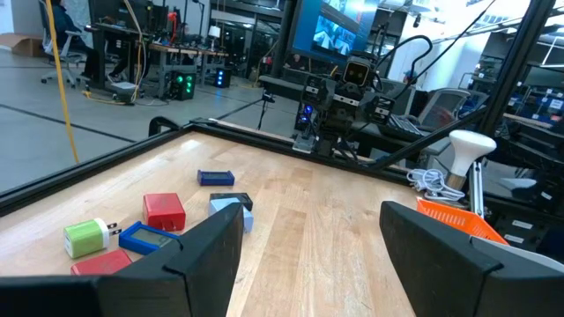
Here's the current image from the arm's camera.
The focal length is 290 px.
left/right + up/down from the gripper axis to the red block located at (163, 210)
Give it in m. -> left 0.166 and down 0.129
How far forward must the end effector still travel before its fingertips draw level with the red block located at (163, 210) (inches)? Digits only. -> 8.9
